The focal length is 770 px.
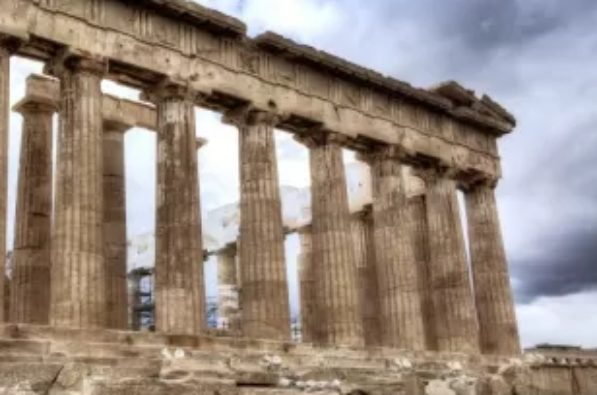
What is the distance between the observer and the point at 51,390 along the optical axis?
11.8 metres

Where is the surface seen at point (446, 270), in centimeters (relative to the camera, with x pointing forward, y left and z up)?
(2915, -539, -266)

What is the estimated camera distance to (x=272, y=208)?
23095mm

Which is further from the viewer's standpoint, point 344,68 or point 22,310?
point 344,68

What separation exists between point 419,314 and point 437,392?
30.1ft

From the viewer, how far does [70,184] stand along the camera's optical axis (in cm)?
1818

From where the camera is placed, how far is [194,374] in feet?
47.3

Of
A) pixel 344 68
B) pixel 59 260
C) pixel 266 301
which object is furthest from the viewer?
pixel 344 68

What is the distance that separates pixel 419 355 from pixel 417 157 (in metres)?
7.71

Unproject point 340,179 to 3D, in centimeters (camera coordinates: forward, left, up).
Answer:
(2556, -133, 61)

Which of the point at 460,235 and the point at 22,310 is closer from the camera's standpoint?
the point at 22,310

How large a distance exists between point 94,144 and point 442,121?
640 inches

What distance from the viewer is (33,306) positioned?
1985cm

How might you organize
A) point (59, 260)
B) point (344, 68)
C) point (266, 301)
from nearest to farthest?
point (59, 260) → point (266, 301) → point (344, 68)

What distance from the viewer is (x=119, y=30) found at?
20372 mm

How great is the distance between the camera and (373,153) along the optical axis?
1096 inches

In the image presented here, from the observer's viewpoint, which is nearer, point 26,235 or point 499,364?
point 26,235

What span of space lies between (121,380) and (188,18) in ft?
44.9

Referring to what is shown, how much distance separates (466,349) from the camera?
28.1 m

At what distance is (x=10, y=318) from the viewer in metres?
19.9

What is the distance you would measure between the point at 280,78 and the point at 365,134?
13.4 ft

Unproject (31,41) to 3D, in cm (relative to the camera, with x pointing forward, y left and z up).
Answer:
(1849, 658, 386)

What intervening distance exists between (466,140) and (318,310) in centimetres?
1101
